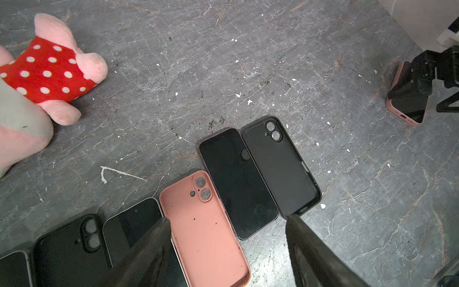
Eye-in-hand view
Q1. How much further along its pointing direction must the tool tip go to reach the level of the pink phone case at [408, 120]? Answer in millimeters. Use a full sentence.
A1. For the fingertips to be even with the pink phone case at [408, 120], the arm must advance 242 mm.

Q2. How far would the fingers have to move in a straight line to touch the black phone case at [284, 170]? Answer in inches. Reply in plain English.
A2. Straight-line range from the fingertips to the black phone case at [284, 170]: 7.6 in.

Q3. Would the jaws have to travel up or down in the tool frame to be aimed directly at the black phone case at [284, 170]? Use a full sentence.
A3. In the gripper's own frame, pointing straight at the black phone case at [284, 170] requires the gripper to move down.

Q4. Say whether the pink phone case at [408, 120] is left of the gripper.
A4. No

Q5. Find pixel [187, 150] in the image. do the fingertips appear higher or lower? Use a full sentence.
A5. The fingertips are lower in the image.

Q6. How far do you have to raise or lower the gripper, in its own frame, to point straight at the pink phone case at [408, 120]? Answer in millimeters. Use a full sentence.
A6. The up/down move of the end effector in its own frame that lines it up with the pink phone case at [408, 120] is 30 mm down.

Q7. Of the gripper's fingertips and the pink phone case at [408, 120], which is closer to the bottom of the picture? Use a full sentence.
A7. The gripper's fingertips are closer to the bottom edge than the pink phone case at [408, 120].

